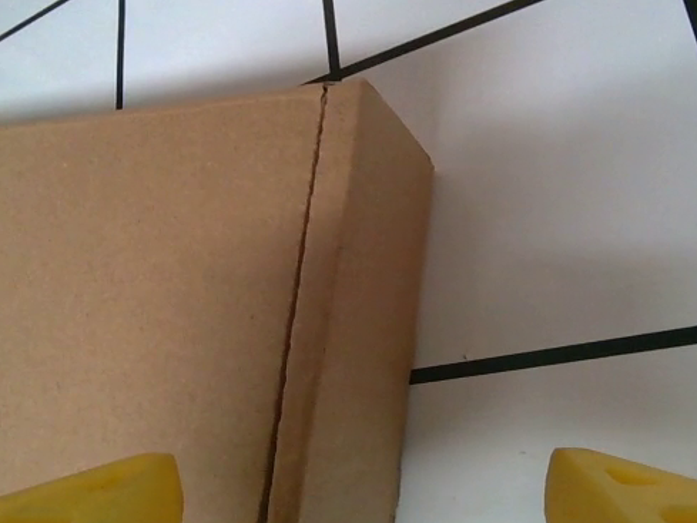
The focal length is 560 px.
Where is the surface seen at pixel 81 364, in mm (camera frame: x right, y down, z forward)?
(-64, 24, 133)

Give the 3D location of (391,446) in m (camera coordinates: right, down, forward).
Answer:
(0.011, 0.047, 0.141)

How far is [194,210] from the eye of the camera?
0.424 feet

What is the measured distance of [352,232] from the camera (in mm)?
118

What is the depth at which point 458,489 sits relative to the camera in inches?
5.48

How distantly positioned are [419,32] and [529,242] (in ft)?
0.252

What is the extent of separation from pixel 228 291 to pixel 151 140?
0.157 feet

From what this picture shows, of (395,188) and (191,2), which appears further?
(191,2)

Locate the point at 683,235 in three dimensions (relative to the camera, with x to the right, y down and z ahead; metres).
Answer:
(0.078, -0.006, 0.130)

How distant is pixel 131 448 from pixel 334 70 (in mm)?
130

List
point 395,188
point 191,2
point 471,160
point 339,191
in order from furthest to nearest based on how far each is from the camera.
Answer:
point 191,2
point 471,160
point 395,188
point 339,191

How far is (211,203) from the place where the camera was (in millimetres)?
128

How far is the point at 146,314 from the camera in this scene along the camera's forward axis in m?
0.128

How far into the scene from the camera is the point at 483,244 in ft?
0.495

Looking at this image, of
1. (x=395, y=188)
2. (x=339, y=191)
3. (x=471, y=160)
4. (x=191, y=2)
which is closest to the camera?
(x=339, y=191)

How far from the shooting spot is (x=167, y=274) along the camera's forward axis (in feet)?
0.421

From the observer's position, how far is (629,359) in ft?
0.423

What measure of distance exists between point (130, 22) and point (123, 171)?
13.5 centimetres

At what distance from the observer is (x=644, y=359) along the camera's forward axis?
12.7 cm

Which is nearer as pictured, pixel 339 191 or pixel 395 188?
pixel 339 191

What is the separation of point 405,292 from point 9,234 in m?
0.111

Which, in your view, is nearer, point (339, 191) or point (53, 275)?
point (339, 191)
